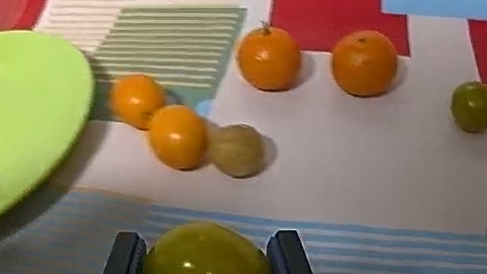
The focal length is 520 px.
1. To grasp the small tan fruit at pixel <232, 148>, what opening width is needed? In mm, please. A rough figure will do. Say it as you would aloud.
twenty-nine millimetres
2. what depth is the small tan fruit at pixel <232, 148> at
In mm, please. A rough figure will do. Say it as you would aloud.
two hundred sixty-three millimetres
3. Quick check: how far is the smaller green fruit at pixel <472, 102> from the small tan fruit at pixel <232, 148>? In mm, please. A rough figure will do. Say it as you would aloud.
one hundred thirty-seven millimetres
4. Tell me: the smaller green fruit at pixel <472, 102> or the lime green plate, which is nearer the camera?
the smaller green fruit
